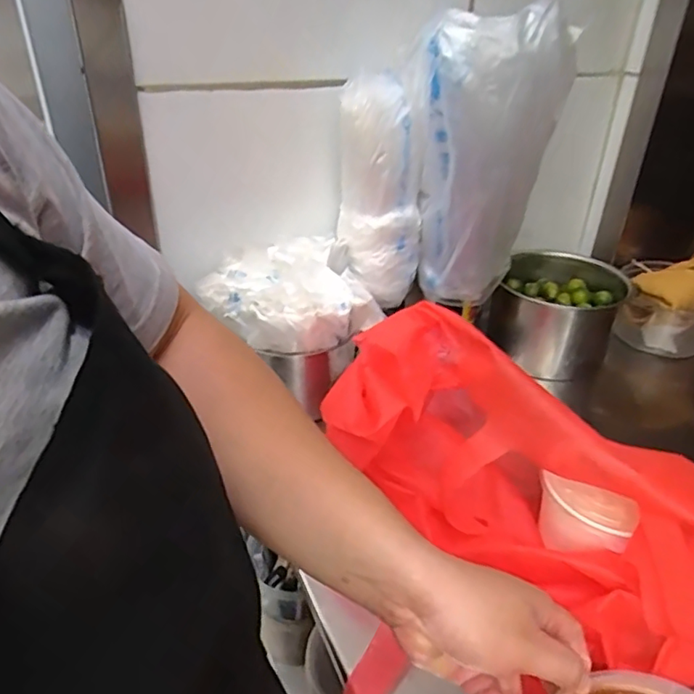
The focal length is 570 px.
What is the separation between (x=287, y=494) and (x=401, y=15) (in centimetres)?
48.0

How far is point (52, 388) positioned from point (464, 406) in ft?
1.638

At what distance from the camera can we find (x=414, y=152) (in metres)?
0.614

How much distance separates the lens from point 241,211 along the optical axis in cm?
70.4

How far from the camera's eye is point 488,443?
1.542ft

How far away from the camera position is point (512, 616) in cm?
31.3

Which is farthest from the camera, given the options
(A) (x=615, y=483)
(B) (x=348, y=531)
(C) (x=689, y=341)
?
(C) (x=689, y=341)

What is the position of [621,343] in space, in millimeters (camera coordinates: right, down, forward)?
(404, -6, 843)

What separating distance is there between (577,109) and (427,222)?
0.362 m

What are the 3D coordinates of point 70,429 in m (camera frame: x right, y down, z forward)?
(-0.081, 0.024, 0.167)

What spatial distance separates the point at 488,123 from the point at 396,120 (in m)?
0.099

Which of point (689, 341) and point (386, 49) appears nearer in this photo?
point (386, 49)

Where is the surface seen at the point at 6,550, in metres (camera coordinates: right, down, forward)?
(-0.084, 0.050, 0.141)

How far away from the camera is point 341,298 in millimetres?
585

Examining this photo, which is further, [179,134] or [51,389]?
[179,134]

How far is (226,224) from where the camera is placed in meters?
0.714

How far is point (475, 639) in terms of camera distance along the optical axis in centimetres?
30.2

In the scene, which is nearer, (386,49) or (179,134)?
(386,49)

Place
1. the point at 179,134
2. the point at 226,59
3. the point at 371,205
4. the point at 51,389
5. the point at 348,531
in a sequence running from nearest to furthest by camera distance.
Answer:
the point at 51,389
the point at 348,531
the point at 226,59
the point at 371,205
the point at 179,134

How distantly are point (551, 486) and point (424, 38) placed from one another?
0.427m

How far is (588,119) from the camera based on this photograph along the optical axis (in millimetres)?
828

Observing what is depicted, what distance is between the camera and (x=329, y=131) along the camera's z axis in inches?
24.01

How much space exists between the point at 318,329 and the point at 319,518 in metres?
0.274
